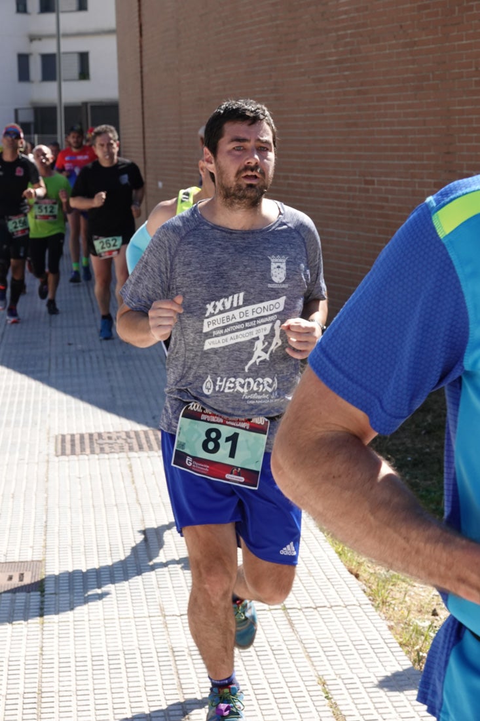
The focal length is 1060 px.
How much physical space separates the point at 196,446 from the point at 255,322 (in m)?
0.50

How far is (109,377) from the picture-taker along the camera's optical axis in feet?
33.3

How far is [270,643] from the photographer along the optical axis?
4.51 metres

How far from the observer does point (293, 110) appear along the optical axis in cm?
1212

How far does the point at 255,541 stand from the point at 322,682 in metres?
0.68

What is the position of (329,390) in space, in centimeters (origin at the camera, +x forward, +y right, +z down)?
(149, 12, 4)

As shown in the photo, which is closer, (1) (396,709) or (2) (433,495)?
(1) (396,709)

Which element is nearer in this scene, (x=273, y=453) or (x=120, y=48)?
(x=273, y=453)

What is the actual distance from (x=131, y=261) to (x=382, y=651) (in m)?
2.11

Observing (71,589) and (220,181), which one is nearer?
(220,181)

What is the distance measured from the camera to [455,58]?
864 centimetres

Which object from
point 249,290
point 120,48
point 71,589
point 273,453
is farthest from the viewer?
point 120,48

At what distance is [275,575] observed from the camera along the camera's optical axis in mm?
3947

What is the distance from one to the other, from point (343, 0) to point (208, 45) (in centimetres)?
514

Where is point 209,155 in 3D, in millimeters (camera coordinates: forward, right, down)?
(4102, -119, -789)

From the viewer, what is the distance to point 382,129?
32.8ft

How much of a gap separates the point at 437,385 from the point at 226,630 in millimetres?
2372

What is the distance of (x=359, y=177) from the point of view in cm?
1063

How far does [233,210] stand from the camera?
3.93m

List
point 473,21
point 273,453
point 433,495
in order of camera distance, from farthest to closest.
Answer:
point 473,21
point 433,495
point 273,453

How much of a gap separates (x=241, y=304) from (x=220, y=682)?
1323 millimetres

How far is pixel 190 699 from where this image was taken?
4.04m

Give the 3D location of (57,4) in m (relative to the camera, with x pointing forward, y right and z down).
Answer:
(26.44, -4.53, -8.83)
